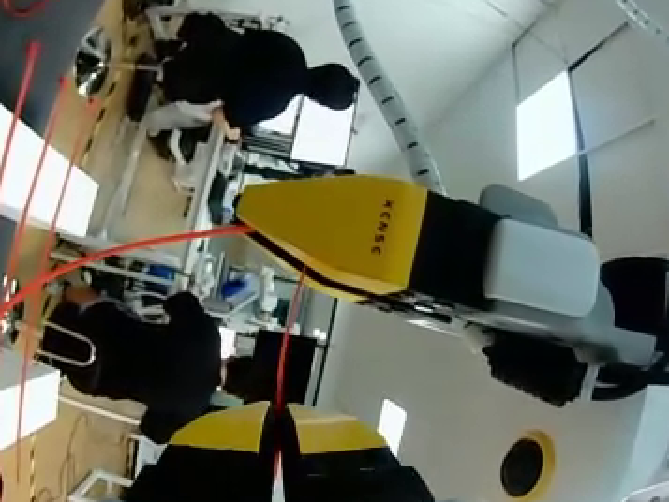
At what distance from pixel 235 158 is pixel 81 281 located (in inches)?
47.13

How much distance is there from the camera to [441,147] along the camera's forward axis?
155.99 inches

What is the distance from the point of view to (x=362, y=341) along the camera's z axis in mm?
4936

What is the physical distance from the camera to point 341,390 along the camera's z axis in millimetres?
5130

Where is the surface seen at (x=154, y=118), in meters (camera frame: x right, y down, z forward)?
(-1.055, -0.789, 2.082)

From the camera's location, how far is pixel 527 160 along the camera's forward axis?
2.408m

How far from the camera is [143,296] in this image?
2808 mm

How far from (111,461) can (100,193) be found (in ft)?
8.922

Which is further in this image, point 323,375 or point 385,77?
point 323,375

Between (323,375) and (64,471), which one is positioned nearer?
(64,471)

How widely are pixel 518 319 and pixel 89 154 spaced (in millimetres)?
2288

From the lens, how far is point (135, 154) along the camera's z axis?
212.2 cm

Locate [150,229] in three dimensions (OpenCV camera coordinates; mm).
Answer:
(-1678, -191, 3351)

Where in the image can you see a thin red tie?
[27, 293]

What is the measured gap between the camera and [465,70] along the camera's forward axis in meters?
3.155

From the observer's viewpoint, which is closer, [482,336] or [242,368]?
[482,336]

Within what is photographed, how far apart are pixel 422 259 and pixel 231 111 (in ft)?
5.532

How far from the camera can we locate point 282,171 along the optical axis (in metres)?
3.408
